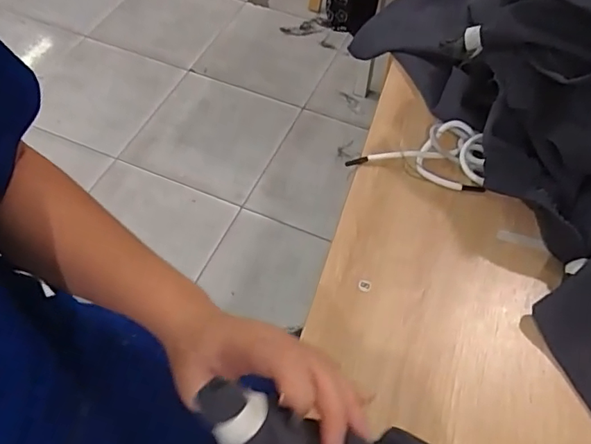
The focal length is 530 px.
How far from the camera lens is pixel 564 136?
439 millimetres

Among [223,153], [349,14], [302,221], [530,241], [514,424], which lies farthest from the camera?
[223,153]

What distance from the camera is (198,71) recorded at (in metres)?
1.763

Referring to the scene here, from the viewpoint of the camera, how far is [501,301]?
0.456 meters

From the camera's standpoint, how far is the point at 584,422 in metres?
0.398

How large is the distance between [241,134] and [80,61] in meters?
0.596

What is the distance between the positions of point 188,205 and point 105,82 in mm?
537

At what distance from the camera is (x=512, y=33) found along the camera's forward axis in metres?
0.433

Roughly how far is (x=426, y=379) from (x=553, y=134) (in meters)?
0.229

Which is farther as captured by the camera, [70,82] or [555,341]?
[70,82]

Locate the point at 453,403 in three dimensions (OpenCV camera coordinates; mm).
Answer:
(121, 139, 406)

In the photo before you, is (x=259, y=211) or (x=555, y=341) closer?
(x=555, y=341)

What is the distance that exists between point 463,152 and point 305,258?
835mm

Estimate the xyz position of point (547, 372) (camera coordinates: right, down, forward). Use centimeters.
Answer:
(20.1, 12.0, 42.1)

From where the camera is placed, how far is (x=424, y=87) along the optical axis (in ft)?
1.957

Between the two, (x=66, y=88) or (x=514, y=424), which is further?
(x=66, y=88)

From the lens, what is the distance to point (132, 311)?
1.219 ft

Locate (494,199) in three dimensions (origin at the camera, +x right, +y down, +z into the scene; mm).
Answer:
(194, -22, 514)

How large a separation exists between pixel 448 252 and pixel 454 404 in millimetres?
136

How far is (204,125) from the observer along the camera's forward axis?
1.639 metres

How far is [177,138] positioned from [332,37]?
623 millimetres

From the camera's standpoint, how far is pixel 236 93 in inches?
65.84

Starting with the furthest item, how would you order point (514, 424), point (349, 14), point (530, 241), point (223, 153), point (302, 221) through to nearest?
point (223, 153) → point (302, 221) → point (349, 14) → point (530, 241) → point (514, 424)
